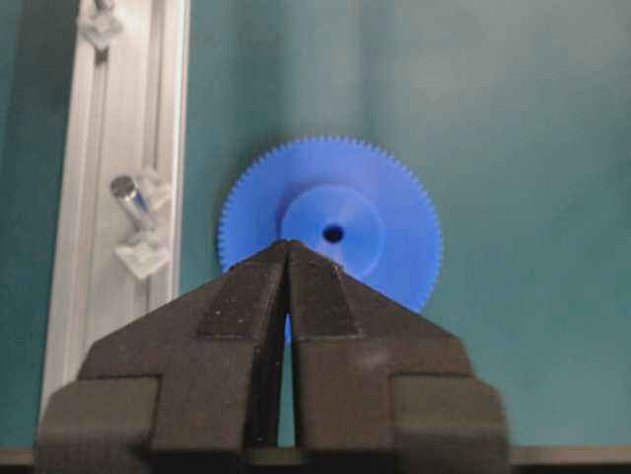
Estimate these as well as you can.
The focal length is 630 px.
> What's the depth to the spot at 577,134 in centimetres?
38.1 cm
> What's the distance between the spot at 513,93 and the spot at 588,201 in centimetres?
8.1 cm
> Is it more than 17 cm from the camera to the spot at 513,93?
yes
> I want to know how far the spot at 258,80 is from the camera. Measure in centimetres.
38.0 cm
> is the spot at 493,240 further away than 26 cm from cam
yes
